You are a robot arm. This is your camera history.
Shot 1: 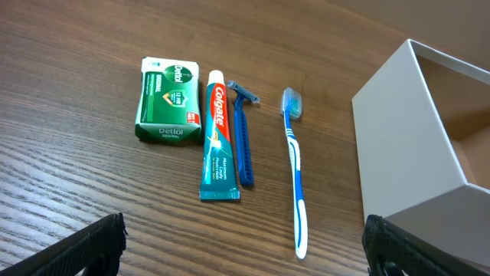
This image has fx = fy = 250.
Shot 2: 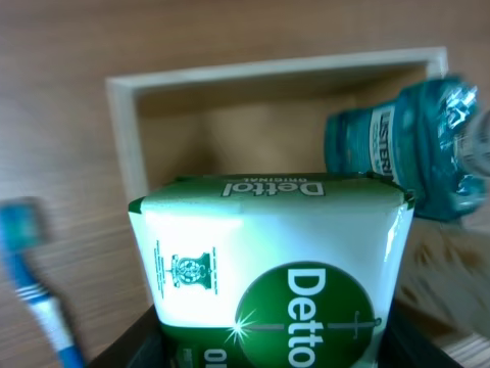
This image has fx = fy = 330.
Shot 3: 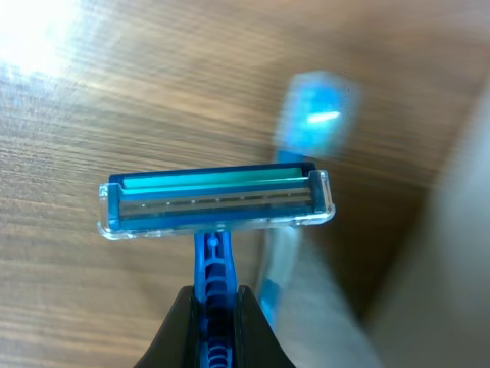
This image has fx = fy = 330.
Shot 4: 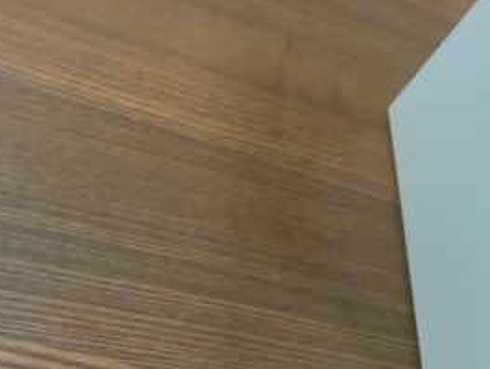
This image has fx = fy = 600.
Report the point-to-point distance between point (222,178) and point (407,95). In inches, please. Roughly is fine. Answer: 5 inches
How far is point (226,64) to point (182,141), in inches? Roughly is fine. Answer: 3 inches
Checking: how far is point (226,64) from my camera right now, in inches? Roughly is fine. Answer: 13 inches
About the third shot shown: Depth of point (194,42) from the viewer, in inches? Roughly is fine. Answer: 5 inches
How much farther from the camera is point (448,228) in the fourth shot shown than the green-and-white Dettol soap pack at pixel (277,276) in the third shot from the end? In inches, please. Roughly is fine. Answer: 8 inches
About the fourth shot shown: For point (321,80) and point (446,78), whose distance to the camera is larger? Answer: Point (321,80)
